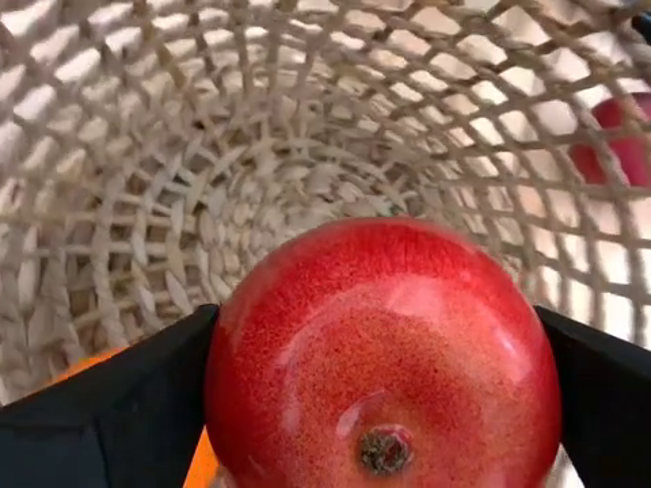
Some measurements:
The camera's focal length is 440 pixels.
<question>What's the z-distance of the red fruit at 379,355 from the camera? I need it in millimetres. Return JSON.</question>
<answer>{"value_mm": 75}</answer>
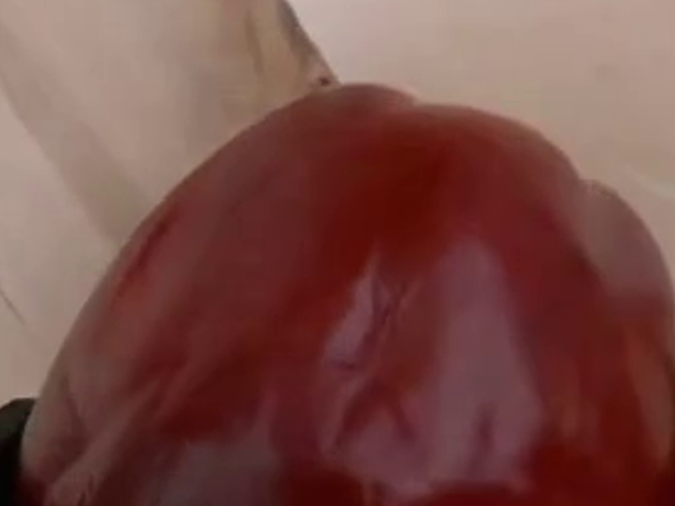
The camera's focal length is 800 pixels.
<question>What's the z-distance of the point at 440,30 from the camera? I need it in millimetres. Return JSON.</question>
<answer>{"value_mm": 124}</answer>
